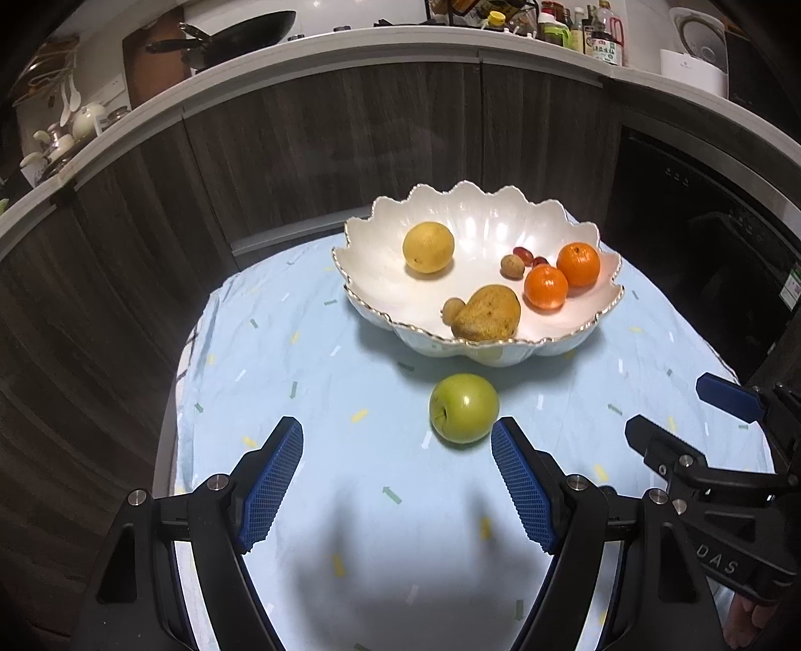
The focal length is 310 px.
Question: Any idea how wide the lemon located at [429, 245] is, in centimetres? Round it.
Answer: 5 centimetres

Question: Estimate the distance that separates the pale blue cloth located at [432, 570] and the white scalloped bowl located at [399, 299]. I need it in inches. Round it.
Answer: 10 inches

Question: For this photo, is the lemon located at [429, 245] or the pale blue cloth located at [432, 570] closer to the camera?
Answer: the pale blue cloth

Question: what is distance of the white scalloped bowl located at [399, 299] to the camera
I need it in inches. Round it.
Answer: 12 inches

